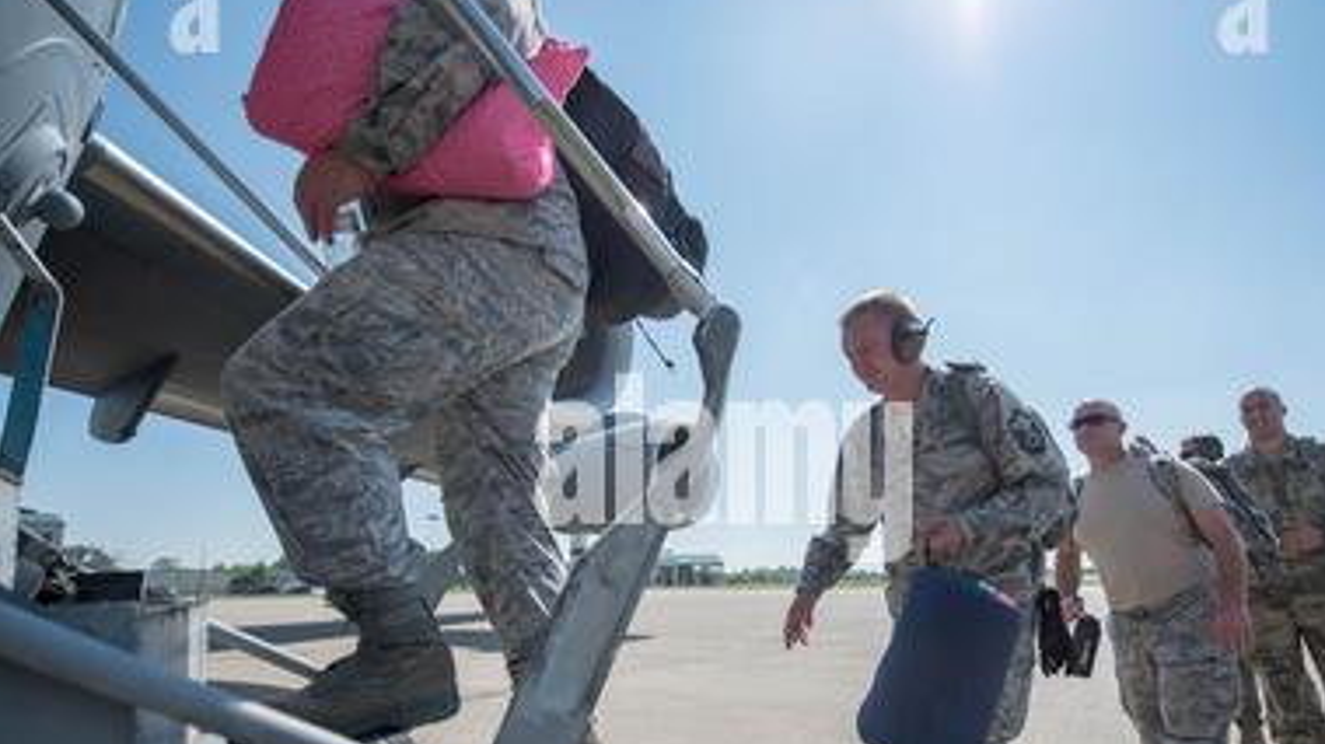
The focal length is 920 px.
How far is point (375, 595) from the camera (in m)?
1.60
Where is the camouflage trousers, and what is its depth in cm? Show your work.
Pixel: (410, 382)
Opposite edges: (403, 585), (424, 232)
Size in the image = √((424 − 403)² + (585 − 232)²) = 354 px
Physical size ≈ 63.6 cm
Distance = focal length × physical size / size in the image = 920 × 63.6 / 354 = 165.3 cm
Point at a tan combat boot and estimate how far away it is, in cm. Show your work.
Pixel: (382, 668)
Opposite edges: (316, 724), (435, 623)
Size in the image = √((435 − 316)² + (724 − 623)²) = 156 px
Physical size ≈ 27.3 cm
Distance = focal length × physical size / size in the image = 920 × 27.3 / 156 = 161.0 cm
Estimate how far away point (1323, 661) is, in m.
4.08
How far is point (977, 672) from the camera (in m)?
2.04
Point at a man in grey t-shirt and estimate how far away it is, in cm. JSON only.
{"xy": [1165, 630], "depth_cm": 313.2}
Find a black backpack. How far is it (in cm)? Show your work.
Pixel: (606, 235)
Opposite edges: (592, 71), (645, 316)
Size in the image = √((645 − 592)² + (316 − 71)²) = 251 px
Physical size ≈ 55.1 cm
Distance = focal length × physical size / size in the image = 920 × 55.1 / 251 = 202.0 cm
